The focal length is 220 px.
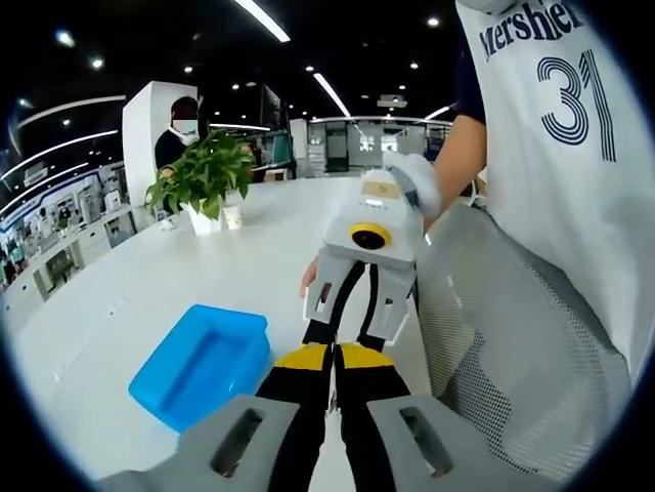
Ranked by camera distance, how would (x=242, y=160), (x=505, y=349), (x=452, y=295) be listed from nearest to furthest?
(x=505, y=349) < (x=452, y=295) < (x=242, y=160)

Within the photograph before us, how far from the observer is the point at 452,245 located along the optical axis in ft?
1.002

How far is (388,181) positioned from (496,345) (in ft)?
0.702

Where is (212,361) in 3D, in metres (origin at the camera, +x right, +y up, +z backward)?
(-0.154, -0.146, -0.220)

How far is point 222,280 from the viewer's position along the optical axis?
40.1 centimetres

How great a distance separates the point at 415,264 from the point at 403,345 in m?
0.139

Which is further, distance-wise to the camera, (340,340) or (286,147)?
(286,147)

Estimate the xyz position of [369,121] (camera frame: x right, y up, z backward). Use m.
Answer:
(0.918, 3.015, -4.503)

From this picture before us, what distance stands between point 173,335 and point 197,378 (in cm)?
6.1

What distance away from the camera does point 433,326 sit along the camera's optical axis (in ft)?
0.895

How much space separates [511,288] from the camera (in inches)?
7.36

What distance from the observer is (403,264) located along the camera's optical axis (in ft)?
0.534

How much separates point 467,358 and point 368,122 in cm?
537.4

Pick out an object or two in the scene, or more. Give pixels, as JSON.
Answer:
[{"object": "mesh chair", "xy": [513, 360]}, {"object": "numbered jersey", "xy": [553, 155]}]

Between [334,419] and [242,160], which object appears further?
[242,160]

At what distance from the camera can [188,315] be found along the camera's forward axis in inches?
9.21

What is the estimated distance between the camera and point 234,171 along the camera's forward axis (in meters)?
0.579

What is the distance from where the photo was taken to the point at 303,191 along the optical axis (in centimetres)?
121.0
